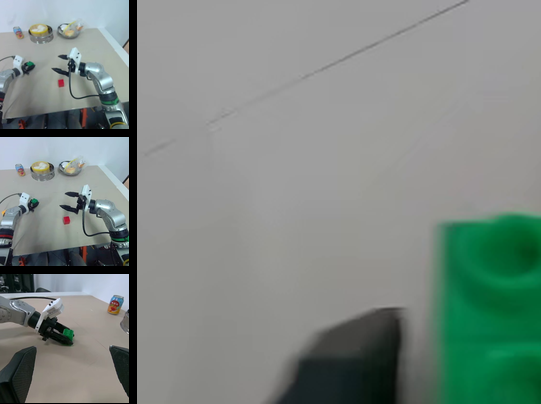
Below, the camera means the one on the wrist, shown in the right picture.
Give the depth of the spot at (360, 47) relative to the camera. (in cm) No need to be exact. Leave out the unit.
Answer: 17
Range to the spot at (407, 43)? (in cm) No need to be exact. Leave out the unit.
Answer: 17
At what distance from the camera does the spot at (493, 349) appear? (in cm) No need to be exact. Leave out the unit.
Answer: 7
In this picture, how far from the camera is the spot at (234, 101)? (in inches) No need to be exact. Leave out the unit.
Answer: 6
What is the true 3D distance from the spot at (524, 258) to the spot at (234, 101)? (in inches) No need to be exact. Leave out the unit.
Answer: 4
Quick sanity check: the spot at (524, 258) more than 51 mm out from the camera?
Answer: Yep
